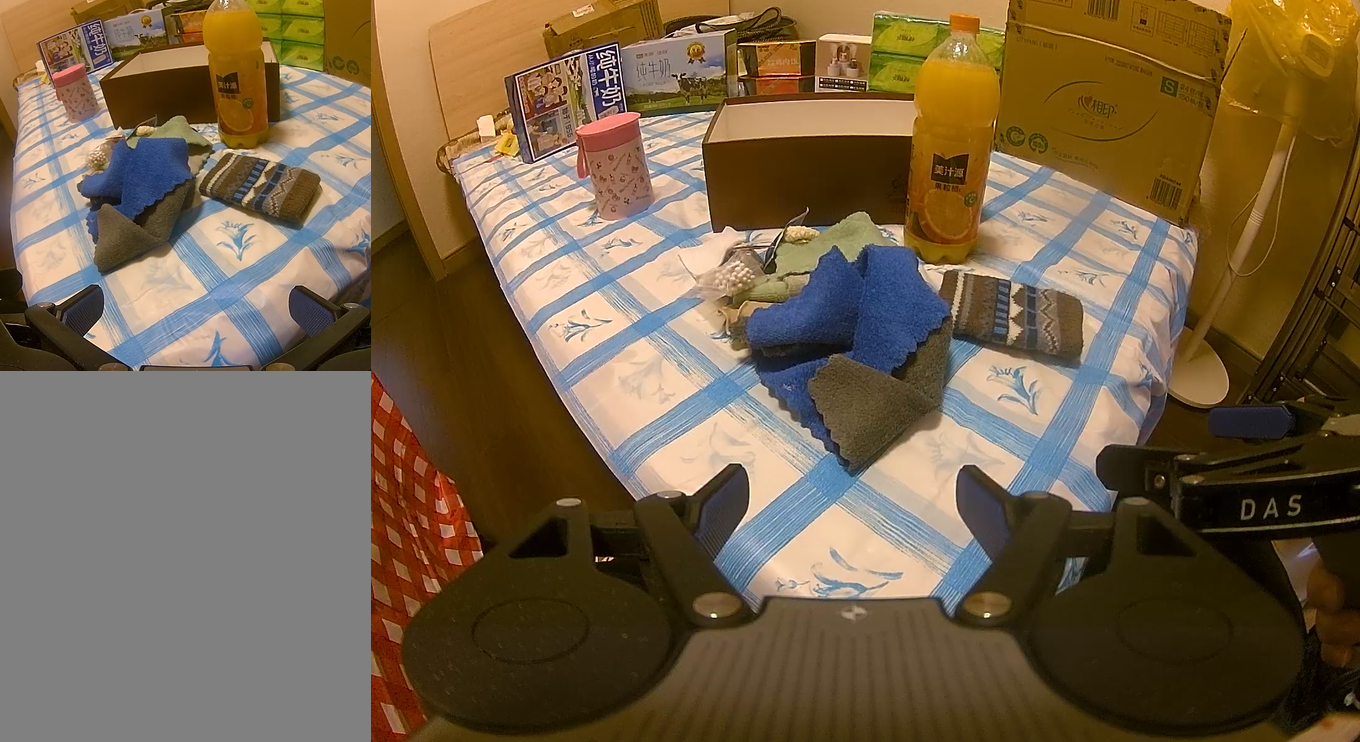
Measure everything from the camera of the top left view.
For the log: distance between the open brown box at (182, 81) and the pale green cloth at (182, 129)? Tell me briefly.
Approximately 4.4 inches.
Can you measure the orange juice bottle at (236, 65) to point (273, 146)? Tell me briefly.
Just about 5.8 inches.
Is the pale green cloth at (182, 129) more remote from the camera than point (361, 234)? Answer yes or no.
Yes.
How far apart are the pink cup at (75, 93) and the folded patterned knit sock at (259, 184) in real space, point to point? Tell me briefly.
Straight line: 20.5 inches.
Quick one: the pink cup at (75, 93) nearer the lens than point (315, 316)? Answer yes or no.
No.
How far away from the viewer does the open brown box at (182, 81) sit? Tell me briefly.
The open brown box at (182, 81) sits about 19.5 inches away.
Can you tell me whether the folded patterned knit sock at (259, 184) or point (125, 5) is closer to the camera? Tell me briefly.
The folded patterned knit sock at (259, 184) is closer to the camera.
